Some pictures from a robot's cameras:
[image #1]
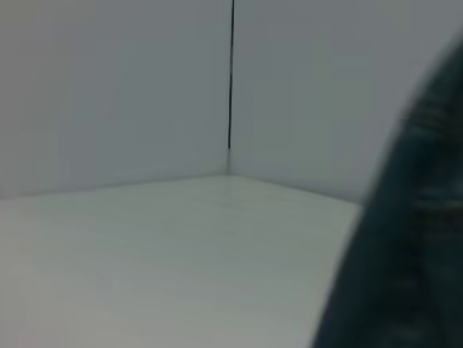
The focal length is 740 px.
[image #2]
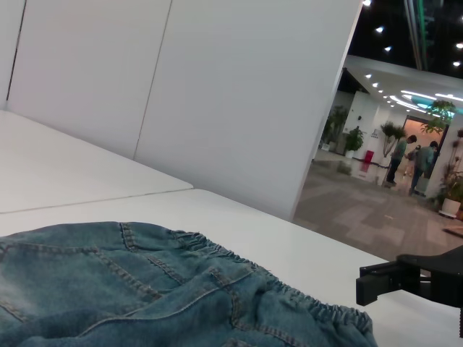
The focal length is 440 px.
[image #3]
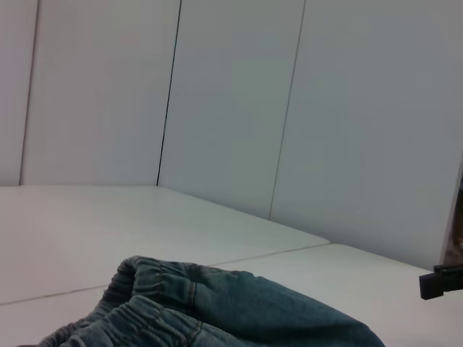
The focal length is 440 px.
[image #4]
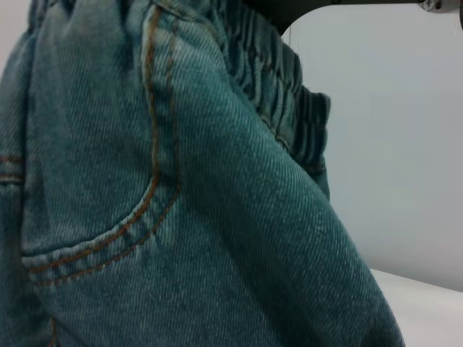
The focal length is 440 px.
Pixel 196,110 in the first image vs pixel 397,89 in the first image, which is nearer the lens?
Pixel 397,89 in the first image
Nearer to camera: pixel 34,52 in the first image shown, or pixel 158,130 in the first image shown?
Pixel 34,52 in the first image shown
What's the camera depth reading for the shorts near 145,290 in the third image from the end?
364 millimeters
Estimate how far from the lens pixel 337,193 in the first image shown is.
987 millimeters
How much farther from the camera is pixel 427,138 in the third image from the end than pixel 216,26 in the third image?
3241 millimeters
